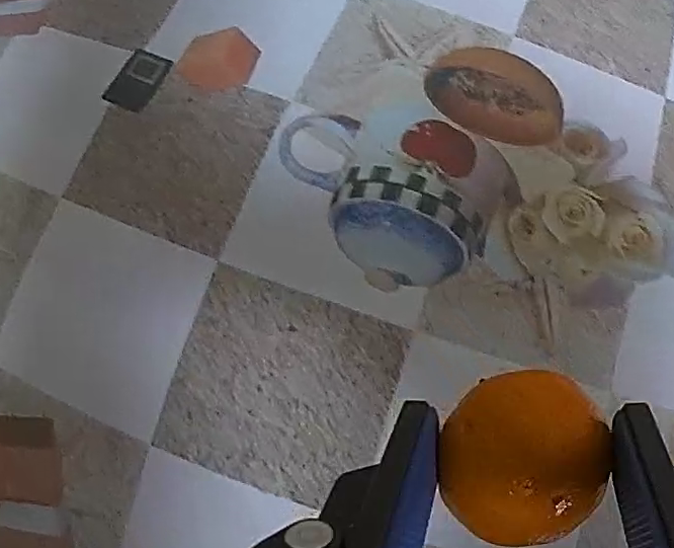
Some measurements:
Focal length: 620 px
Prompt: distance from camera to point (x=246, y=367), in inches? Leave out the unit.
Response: 7.5

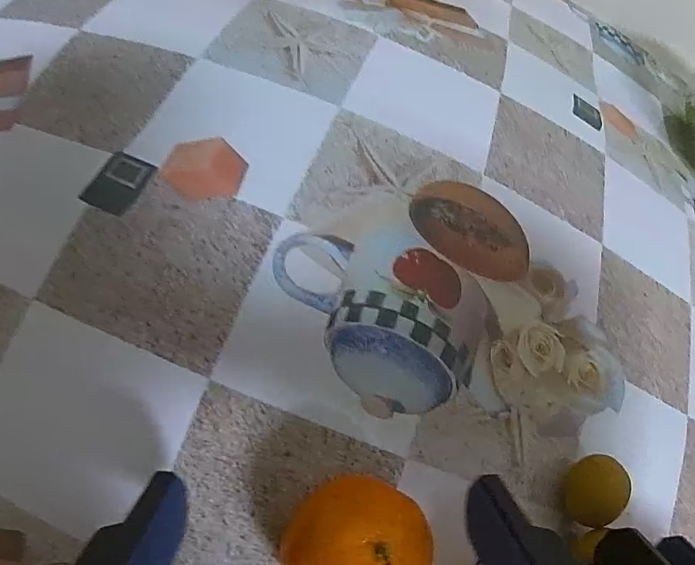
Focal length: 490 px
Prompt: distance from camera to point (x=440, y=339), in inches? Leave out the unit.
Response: 6.6

